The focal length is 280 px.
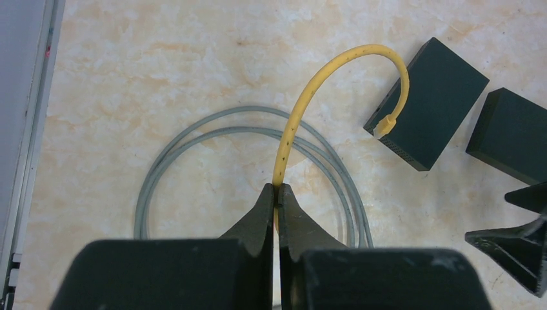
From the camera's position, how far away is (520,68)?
1.361ft

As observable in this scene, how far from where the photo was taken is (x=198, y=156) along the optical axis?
0.367 meters

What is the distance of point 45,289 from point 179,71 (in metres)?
0.318

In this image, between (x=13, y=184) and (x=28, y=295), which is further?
(x=13, y=184)

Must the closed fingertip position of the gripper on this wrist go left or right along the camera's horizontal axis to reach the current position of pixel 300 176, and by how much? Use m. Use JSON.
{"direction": "right", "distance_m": 0.031}

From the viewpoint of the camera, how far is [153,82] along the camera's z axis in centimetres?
37.2

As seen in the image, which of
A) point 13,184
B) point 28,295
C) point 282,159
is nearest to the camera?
point 282,159

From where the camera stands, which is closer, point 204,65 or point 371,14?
point 204,65

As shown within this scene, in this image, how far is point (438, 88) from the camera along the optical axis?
374 mm

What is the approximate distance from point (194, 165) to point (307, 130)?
0.515 ft

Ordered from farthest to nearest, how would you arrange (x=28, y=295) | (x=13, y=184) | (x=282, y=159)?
(x=13, y=184) → (x=28, y=295) → (x=282, y=159)

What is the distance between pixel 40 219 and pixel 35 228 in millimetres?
11

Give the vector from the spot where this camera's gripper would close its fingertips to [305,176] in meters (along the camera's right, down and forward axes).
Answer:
(0.037, 0.009, 0.225)

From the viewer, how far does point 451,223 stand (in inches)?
15.09

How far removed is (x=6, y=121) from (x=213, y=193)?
28.8cm

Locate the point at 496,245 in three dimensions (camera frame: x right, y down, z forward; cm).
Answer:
(22.5, 9.3, 28.4)

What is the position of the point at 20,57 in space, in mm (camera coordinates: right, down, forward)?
(-348, -133, 374)

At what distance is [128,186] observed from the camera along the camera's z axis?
35.6cm

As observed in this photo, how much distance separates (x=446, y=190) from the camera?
0.388 metres

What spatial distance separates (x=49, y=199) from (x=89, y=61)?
0.608 ft

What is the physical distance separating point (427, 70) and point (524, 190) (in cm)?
18.7

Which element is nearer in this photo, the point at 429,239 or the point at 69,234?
the point at 69,234

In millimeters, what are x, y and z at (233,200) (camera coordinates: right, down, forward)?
(-58, 59, 365)

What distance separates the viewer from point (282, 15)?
1.296 feet

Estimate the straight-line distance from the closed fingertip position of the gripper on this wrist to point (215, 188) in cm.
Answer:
23.1

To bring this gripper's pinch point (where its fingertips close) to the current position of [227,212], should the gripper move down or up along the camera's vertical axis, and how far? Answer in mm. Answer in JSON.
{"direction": "down", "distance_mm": 56}

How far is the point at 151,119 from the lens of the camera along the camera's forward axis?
36.7cm
